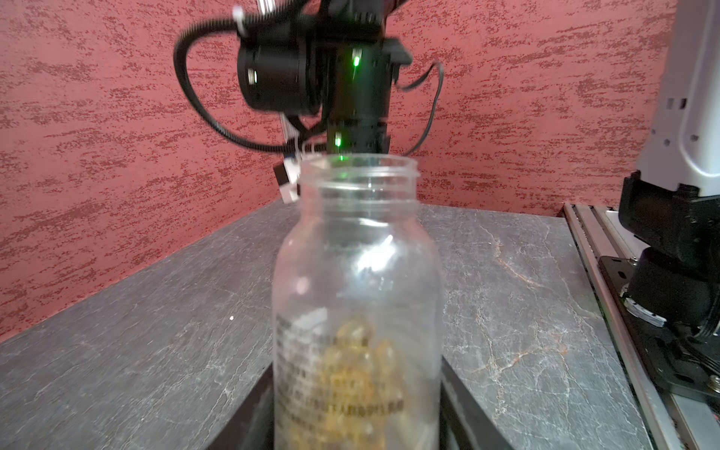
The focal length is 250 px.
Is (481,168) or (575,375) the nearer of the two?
(575,375)

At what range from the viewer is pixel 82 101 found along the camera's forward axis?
1.341 feet

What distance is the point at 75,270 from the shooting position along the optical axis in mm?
429

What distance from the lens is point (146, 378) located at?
11.09 inches

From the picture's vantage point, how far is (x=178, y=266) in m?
0.487

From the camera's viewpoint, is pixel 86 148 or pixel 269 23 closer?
pixel 269 23

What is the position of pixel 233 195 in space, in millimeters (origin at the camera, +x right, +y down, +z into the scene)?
(-326, -68, 671)

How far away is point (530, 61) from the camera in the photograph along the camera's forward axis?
1.592 ft

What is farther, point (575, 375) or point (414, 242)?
point (575, 375)

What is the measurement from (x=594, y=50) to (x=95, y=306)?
3.033 feet

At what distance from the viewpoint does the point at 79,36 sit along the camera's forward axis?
39.8cm

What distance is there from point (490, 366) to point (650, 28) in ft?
1.843

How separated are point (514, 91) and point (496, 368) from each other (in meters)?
0.501

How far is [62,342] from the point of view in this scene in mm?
341

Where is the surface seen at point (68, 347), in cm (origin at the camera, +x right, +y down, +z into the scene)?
(-38.1, 15.3, 33.3)

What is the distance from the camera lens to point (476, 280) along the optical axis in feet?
1.209

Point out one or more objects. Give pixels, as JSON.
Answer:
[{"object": "clear bottle", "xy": [356, 253]}]

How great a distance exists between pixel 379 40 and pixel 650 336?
0.368m
